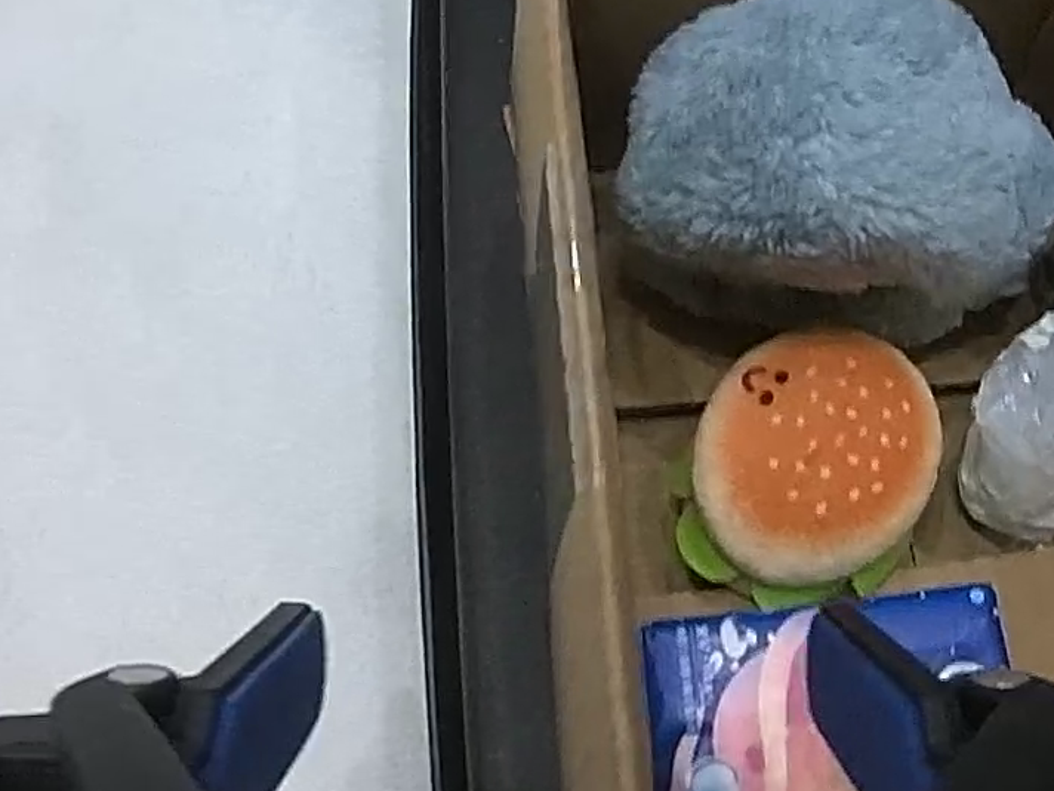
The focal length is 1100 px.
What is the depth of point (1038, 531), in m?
0.23
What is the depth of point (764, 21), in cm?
20.7
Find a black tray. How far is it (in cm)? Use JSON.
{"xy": [465, 205], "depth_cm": 28.6}
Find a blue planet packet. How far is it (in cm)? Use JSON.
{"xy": [761, 753], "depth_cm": 19.0}
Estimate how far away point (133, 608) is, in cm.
23.6
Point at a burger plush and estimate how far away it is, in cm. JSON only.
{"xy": [813, 456], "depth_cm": 21.2}
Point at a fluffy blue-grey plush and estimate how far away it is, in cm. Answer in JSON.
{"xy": [820, 145], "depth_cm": 19.7}
